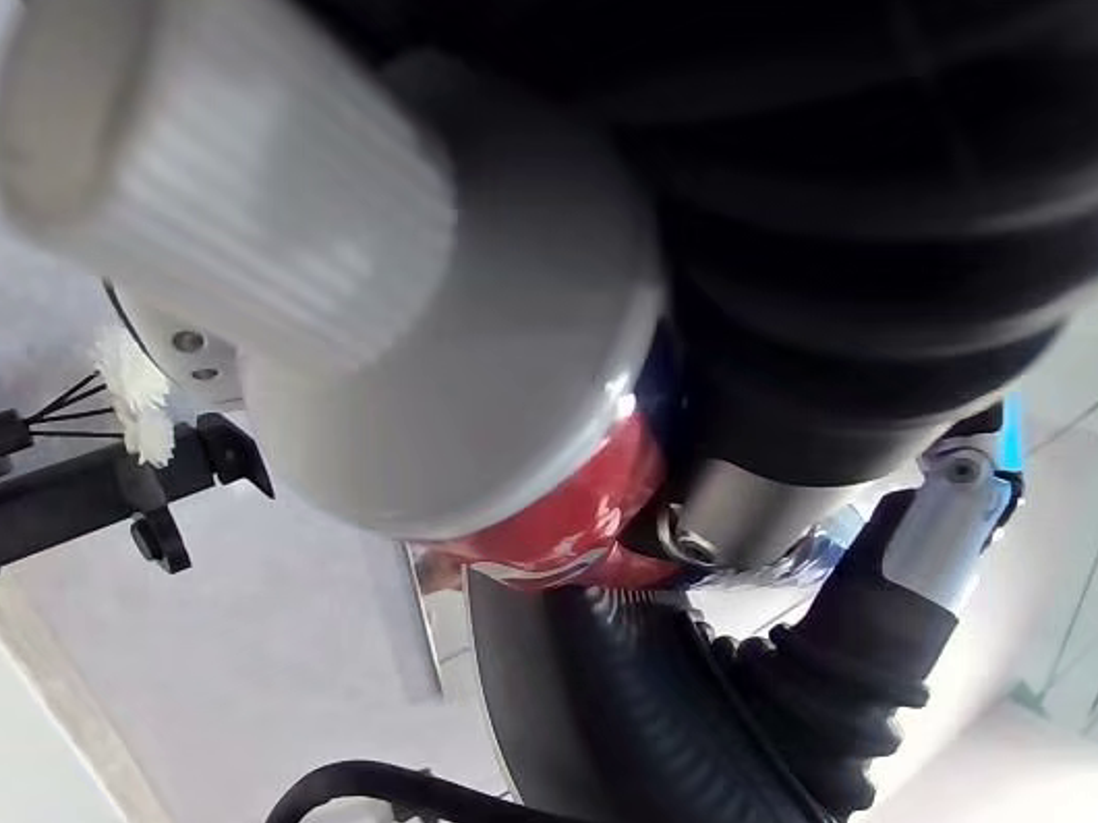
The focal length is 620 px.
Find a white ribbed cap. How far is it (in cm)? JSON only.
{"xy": [193, 146], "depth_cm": 3.2}
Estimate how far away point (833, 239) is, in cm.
4.3
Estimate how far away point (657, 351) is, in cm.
6.0
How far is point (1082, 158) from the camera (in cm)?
3.4
